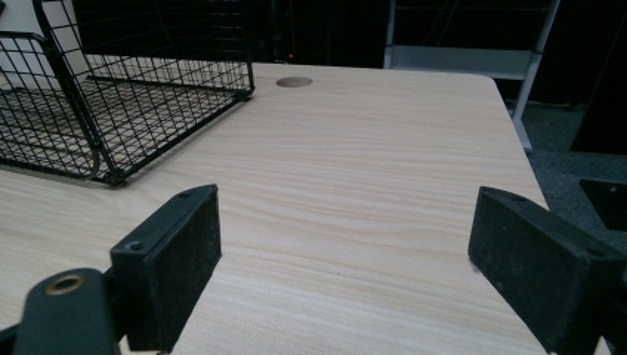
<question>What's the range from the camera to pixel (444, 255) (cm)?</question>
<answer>17</answer>
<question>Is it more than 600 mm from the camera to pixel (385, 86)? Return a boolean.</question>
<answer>false</answer>
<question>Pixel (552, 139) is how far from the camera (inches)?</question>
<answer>67</answer>
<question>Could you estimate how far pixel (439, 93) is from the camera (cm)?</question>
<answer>38</answer>
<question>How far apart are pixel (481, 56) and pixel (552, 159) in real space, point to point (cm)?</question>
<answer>68</answer>
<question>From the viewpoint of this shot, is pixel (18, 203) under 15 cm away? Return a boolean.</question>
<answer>false</answer>
